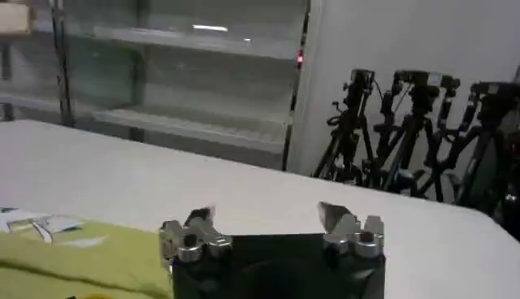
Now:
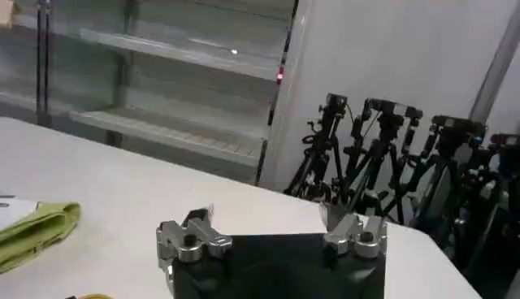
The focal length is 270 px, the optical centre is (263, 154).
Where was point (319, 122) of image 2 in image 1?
[344, 101]
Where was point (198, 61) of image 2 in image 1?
[213, 47]
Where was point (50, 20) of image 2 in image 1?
[65, 24]
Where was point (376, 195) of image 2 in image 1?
[411, 175]
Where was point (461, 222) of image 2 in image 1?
[513, 198]
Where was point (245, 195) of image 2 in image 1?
[276, 183]
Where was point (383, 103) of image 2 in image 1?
[414, 74]
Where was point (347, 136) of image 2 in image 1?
[376, 114]
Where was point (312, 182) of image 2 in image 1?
[341, 165]
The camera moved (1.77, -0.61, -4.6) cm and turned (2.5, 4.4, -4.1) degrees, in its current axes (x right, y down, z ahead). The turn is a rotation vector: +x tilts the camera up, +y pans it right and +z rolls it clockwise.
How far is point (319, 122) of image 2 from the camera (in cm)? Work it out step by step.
Same point in image 1: (344, 101)
Lens distortion: small
Corrected for the turn = (344, 101) rotated by (-2.5, -4.4, 4.1) degrees = (324, 119)
Disparity in x = 324 − 319 = 5 px, too small to triangulate
Estimated depth ≈ 123.2 cm
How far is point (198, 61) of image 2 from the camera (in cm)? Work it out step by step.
Same point in image 1: (213, 47)
Lens distortion: small
Corrected for the turn = (213, 47) rotated by (-2.5, -4.4, 4.1) degrees = (200, 55)
Disparity in y = 55 − 61 = -6 px, too small to triangulate
Estimated depth ≈ 112.7 cm
